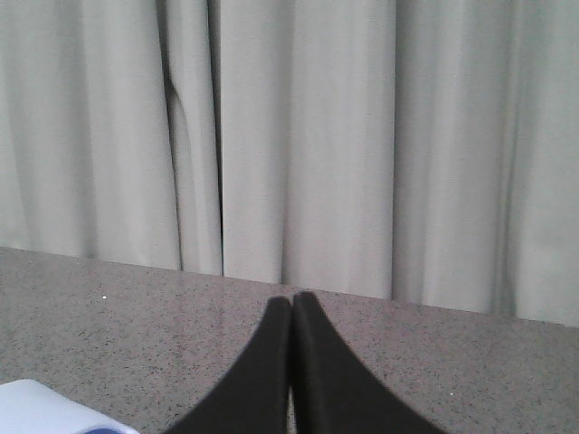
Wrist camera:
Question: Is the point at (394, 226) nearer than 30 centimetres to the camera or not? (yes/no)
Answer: No.

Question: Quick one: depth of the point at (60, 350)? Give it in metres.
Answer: Approximately 0.493 metres.

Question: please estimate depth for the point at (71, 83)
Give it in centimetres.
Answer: Approximately 72.0 centimetres.

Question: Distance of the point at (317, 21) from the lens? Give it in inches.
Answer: Approximately 24.5 inches.

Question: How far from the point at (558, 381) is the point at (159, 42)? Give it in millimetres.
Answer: Approximately 685 millimetres.

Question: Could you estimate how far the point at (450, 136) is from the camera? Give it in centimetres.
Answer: Approximately 57.7 centimetres.

